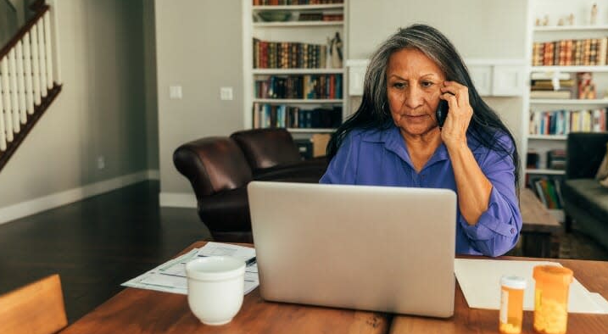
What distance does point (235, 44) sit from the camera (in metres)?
5.64

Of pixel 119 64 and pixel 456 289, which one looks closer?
pixel 456 289

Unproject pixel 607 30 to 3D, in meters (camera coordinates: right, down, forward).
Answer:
(2.83, -1.27, 5.25)

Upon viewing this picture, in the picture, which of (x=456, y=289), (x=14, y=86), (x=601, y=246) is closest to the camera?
(x=456, y=289)

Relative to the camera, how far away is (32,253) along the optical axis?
13.1 feet

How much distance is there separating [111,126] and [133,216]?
1.96 m

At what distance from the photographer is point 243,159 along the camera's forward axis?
3.95m

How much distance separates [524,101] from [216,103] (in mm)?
2991

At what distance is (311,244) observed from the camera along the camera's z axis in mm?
952

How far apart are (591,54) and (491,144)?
14.2 feet

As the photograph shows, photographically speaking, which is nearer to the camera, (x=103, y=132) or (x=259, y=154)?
(x=259, y=154)

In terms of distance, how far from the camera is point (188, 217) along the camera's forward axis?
526cm

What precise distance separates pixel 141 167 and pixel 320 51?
3163mm

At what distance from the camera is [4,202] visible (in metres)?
5.06

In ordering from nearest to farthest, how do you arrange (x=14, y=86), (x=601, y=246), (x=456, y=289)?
(x=456, y=289), (x=601, y=246), (x=14, y=86)

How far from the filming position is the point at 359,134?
66.1 inches

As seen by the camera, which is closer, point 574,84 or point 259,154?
point 259,154

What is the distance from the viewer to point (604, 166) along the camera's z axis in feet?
14.9

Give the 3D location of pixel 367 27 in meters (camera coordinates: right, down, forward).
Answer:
(0.60, -1.33, 5.34)

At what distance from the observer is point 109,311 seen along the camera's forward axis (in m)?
1.02

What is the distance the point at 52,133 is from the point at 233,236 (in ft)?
10.5

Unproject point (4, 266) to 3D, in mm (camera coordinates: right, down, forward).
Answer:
(-1966, 655, 3679)

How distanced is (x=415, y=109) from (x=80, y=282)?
2613mm
